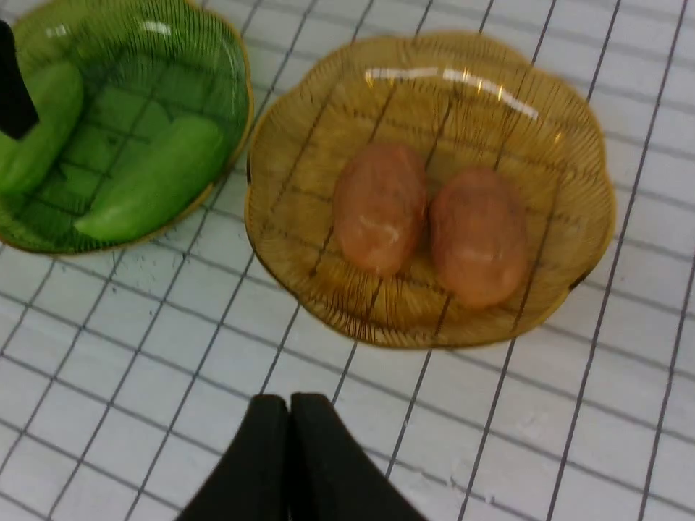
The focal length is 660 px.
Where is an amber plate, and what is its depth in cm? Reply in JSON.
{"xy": [441, 91], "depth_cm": 51.6}
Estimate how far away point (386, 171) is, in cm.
44.6
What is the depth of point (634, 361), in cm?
43.6
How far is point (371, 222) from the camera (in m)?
0.436
